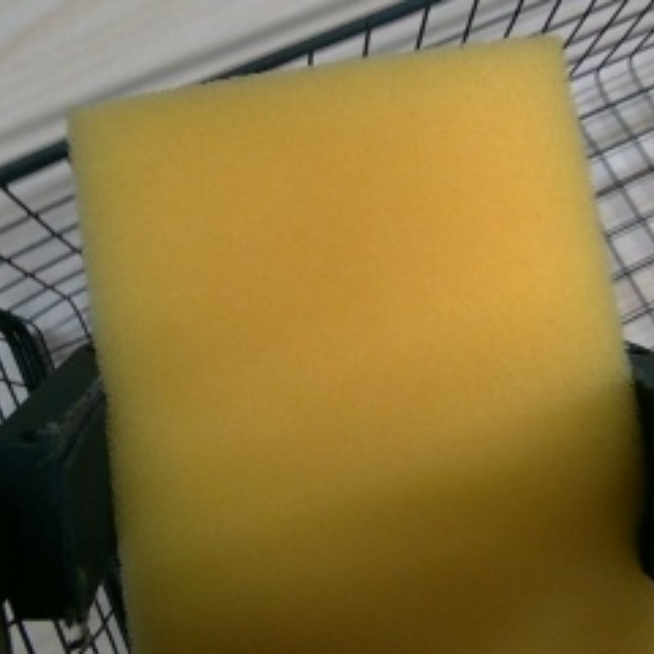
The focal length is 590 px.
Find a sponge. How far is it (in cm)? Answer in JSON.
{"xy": [355, 355], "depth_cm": 7.7}
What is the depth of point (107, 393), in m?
0.08
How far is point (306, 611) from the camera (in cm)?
7.5
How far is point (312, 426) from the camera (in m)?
0.08
